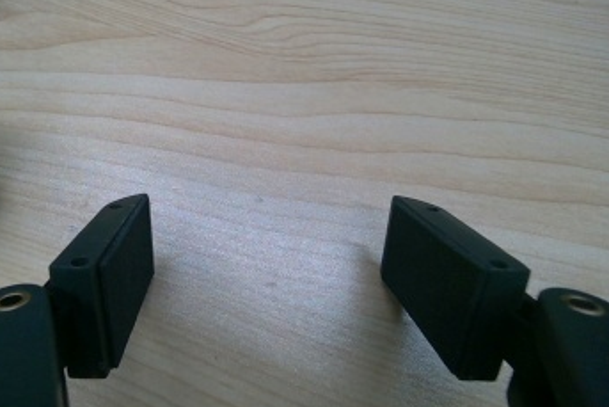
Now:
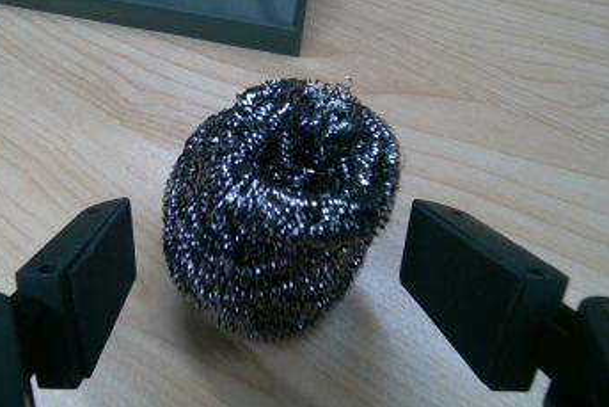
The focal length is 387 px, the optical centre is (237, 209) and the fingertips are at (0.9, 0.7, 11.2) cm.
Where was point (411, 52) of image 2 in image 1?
[91, 2]
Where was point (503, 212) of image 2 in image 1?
[160, 130]
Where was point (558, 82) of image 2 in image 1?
[227, 7]
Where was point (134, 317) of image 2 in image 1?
out of view
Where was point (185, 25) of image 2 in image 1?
out of view
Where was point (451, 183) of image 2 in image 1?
[114, 115]
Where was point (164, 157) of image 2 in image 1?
out of view
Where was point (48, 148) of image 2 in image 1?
out of view
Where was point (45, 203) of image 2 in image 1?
out of view
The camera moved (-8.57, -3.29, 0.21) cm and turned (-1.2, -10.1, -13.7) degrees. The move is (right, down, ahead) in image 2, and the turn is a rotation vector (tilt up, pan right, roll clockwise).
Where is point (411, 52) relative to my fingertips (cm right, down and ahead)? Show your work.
In image 1: (91, 2)
Lens distortion: small
Corrected for the turn = (91, 2) rotated by (1.2, 10.1, 13.7) degrees = (215, -21)
Parallax in x = 215 − 411 = -196 px
Pixels from centre = 215 − 237 = -22 px
Depth = (focal length × move right − pixels from centre × move ahead) / parallax = (387 × (-8.57) − (-22) × 0.21) / (-196) = (-3316.59 − (-4.62)) / (-196) = -3311.97 / (-196) = 16.9 cm
Right of the camera = (x − centre x) × depth / focal length = (411 − 237) × 16.9 / 387 = 7.6 cm
Down from the camera = (y − centre y) × depth / focal length = (52 − 209) × 16.9 / 387 = -6.9 cm
Offset = (right, down, depth) − fingertips = (7.6, -6.9, 16.9) − (0.9, 0.7, 11.2) = (6.7, -7.6, 5.7) cm
Between the fingers? no
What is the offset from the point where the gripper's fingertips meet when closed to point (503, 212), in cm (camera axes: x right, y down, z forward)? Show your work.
In image 1: (160, 130)
Lens distortion: small
Corrected for the turn = (160, 130) rotated by (1.2, 10.1, 13.7) degrees = (250, 115)
Parallax in x = 250 − 503 = -253 px
Pixels from centre = 250 − 237 = 13 px
Depth = (focal length × move right − pixels from centre × move ahead) / parallax = (387 × (-8.57) − 13 × 0.21) / (-253) = (-3316.59 − 2.73) / (-253) = -3319.32 / (-253) = 13.1 cm
Right of the camera = (x − centre x) × depth / focal length = (503 − 237) × 13.1 / 387 = 9.0 cm
Down from the camera = (y − centre y) × depth / focal length = (212 − 209) × 13.1 / 387 = 0.1 cm
Offset = (right, down, depth) − fingertips = (9.0, 0.1, 13.1) − (0.9, 0.7, 11.2) = (8.1, -0.6, 1.9) cm
Between the fingers? no
